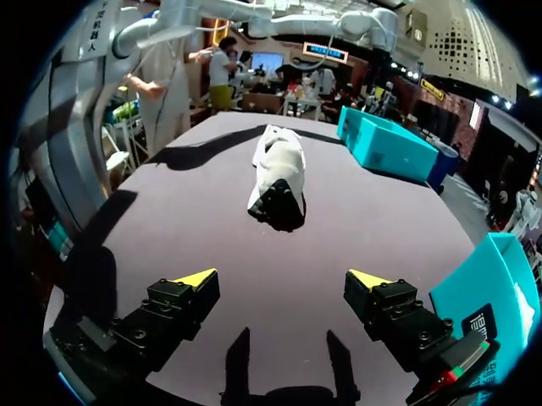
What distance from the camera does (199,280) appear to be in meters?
0.093

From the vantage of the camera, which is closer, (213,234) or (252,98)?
(213,234)

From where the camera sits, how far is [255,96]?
233.3cm

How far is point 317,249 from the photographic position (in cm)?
25.1

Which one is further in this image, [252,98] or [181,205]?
[252,98]

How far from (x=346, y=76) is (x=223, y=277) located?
239.18 inches

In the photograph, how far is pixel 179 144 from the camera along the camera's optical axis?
19.55 inches

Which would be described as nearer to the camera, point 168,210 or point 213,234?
point 213,234

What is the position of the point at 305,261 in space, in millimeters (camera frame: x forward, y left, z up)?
(232, -30, -73)

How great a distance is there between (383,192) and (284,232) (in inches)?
11.88

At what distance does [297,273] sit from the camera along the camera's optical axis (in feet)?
0.712

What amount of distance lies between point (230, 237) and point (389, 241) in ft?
0.881

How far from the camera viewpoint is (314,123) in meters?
0.882

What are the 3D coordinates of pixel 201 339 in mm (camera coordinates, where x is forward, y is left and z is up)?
(133, 85, -137)

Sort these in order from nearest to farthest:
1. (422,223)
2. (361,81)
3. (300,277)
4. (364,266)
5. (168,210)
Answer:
(300,277) → (364,266) → (168,210) → (422,223) → (361,81)

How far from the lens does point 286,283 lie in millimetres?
204

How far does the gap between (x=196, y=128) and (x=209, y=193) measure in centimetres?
49.8

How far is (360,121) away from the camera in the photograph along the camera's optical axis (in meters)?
0.518

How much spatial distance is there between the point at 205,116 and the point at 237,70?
0.955 m

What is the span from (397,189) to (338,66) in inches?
236.31

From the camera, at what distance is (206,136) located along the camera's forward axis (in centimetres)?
56.5

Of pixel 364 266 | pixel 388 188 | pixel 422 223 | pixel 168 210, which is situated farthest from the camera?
pixel 388 188

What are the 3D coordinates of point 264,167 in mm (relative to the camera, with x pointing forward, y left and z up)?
(248, 26, 58)
